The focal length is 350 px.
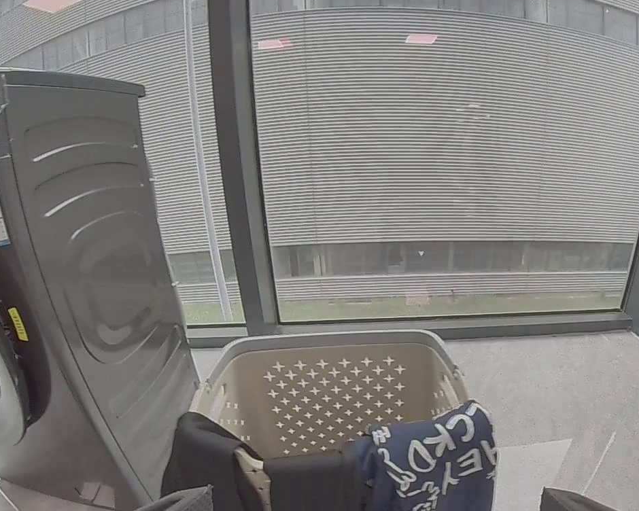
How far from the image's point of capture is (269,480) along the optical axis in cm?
36.8

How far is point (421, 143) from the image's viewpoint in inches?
42.18

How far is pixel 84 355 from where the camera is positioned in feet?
1.703

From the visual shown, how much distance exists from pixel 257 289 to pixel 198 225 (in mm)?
315

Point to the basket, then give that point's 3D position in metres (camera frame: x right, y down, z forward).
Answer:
(325, 391), at (0.007, 0.253, 0.629)

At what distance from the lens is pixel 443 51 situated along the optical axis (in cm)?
97.9

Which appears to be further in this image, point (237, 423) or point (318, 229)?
point (318, 229)

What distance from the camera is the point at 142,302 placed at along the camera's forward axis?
2.309ft

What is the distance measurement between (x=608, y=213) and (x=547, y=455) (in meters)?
0.943

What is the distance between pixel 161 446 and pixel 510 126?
1.319 metres

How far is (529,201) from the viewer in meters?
1.090

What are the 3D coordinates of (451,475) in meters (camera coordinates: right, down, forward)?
(0.148, 0.250, 0.337)

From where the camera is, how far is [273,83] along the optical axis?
1.056m

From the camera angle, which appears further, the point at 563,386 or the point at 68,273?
the point at 563,386

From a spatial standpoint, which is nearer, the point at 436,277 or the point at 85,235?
the point at 85,235

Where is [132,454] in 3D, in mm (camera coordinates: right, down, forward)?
(-377, 370, 587)

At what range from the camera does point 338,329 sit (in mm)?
1212

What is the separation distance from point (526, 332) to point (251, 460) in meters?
1.149
